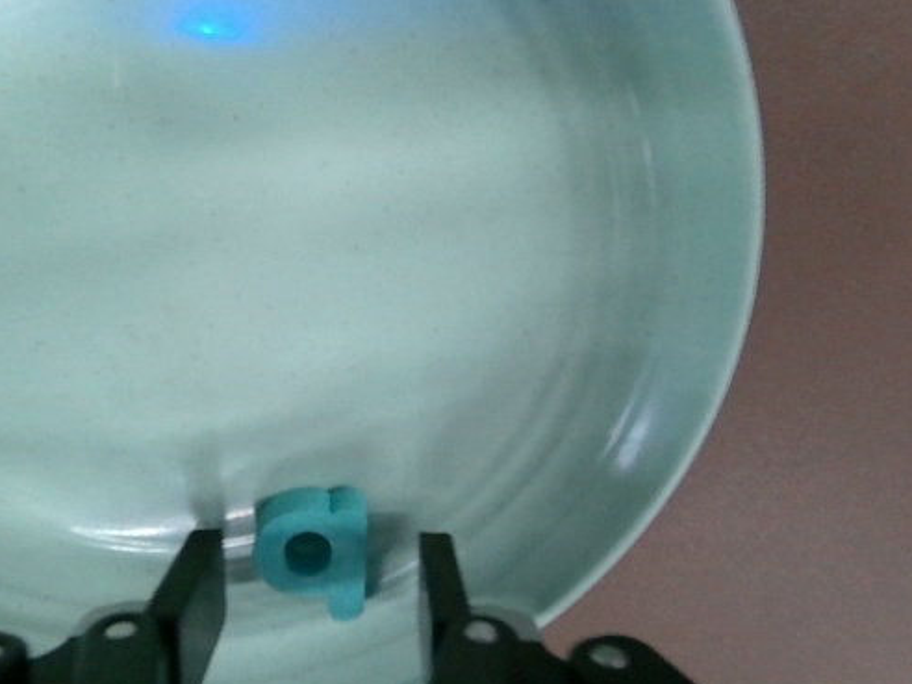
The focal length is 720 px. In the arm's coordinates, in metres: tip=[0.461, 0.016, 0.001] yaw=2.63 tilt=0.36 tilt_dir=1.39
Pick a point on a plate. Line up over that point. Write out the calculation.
Plate: at (215, 188)
Going straight down, the gripper lands at: (324, 573)
Offset right in the picture ~ -0.015 m
Offset up in the picture ~ 0.092 m
Picture right, in the arm's axes = (cos(yaw), sin(yaw)) = (cos(2.63), sin(2.63)) = (-0.872, 0.490)
Picture up, in the arm's axes = (-sin(yaw), cos(yaw)) = (-0.490, -0.872)
Move = offset right * picture right + offset up * picture up = -0.015 * (-0.872, 0.490) + 0.092 * (-0.490, -0.872) = (-0.032, -0.088) m
Target = tip + move = (0.461, 0.016) + (-0.032, -0.088) = (0.429, -0.072) m
Length of the move = sqrt((-0.032)**2 + (-0.088)**2) = 0.094 m
Already lined up (within 0.02 m)? 0.094 >= 0.02, so no
